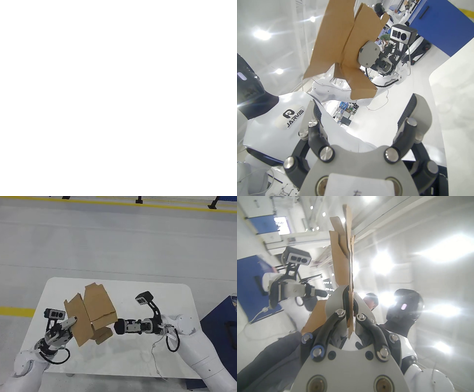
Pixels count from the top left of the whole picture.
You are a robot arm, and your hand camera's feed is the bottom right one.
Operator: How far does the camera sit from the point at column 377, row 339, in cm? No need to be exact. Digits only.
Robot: 7
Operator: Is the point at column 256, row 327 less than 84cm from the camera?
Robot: No.
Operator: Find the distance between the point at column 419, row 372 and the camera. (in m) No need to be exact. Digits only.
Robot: 0.28
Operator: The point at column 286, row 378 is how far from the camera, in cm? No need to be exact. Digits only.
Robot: 50
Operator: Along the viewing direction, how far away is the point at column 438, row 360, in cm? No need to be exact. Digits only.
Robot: 346
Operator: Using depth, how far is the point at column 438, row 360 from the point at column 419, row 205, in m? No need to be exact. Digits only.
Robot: 6.68
